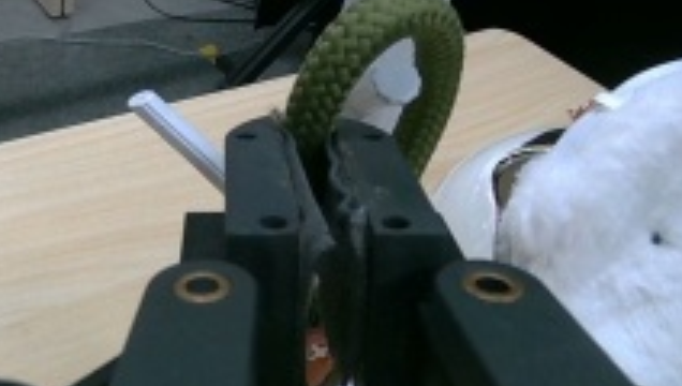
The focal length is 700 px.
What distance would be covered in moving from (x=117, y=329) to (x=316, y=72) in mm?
230

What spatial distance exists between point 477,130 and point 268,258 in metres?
0.458

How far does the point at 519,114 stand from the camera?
0.557m

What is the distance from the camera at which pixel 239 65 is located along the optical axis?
1.666 metres

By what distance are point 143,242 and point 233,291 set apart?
29.3cm

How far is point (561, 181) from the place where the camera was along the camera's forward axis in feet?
0.798

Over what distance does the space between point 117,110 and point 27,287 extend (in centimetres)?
119.6

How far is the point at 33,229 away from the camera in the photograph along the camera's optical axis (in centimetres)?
33.4

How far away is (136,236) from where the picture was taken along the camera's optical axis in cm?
35.0

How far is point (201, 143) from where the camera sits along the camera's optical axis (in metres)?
0.171

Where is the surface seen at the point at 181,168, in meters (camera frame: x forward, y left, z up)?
(0.399, 0.093, 0.014)

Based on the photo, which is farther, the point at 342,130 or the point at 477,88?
the point at 477,88

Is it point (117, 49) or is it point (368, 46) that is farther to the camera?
point (117, 49)

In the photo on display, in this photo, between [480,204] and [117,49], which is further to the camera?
[117,49]

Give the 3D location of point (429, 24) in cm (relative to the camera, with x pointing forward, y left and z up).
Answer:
(12.2, -1.5, 2.9)

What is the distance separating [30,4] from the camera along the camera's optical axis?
1629 millimetres

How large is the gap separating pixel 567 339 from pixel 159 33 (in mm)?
1748

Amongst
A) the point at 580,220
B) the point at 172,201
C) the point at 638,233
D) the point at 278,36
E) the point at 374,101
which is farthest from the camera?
the point at 278,36

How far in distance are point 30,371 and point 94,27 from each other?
1519 mm

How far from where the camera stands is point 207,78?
161.8 cm

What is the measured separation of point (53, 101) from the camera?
1394 mm

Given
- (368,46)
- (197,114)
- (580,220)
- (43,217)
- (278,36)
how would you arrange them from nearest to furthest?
(368,46) → (580,220) → (43,217) → (197,114) → (278,36)

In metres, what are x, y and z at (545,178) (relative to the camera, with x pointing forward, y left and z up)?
(0.244, -0.067, 0.005)
